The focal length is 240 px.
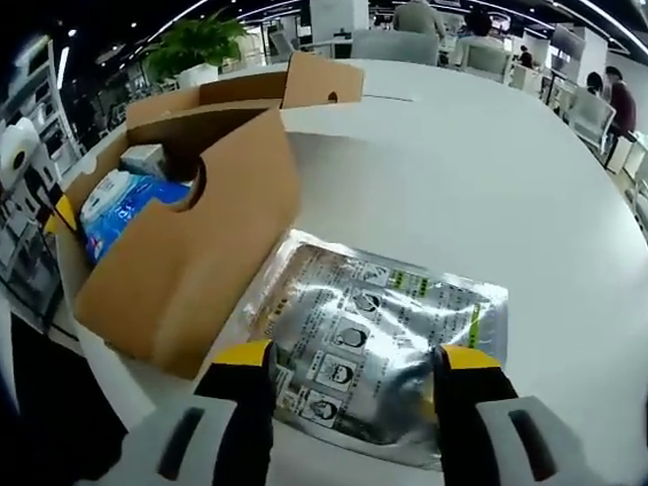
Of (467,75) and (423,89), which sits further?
(467,75)

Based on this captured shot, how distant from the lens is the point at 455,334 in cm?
11.9

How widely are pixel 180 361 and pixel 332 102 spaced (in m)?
0.224

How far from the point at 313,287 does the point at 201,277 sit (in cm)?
7.0

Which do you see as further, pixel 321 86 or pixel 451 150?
pixel 451 150

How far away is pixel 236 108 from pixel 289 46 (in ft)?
9.198

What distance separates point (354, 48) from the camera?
0.987 m

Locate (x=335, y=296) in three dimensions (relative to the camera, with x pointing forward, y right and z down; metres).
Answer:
(0.147, 0.007, 0.033)

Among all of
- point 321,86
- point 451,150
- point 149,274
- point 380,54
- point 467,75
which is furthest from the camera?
point 380,54

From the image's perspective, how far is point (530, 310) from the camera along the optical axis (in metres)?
0.116

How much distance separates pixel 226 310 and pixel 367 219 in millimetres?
123

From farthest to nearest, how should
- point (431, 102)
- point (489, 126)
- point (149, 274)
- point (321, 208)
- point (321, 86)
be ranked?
1. point (431, 102)
2. point (489, 126)
3. point (321, 208)
4. point (321, 86)
5. point (149, 274)

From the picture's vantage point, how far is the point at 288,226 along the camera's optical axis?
7.35 inches

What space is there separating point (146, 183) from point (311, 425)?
0.216 metres

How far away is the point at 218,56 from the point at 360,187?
752mm

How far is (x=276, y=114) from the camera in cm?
13.2

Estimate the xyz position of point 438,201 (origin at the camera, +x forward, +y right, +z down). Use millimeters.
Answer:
(193, 100, -37)

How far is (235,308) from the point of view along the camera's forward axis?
14.9cm

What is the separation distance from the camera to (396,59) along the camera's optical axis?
36.72 inches

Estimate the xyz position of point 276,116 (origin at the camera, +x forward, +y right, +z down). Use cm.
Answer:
(13.3, -3.0, -7.7)

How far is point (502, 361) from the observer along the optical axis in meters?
0.101

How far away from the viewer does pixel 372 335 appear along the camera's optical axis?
12.8cm

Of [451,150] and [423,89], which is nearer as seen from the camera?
[451,150]
